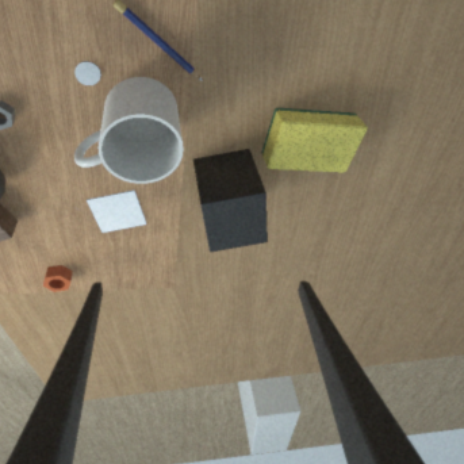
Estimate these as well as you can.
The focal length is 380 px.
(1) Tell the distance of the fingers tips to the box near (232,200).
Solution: 26.0 centimetres
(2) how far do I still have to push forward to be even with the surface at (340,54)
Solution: 30.3 centimetres
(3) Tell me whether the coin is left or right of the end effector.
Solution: left
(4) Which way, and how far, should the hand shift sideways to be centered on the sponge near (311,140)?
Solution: 14.3 centimetres to the right
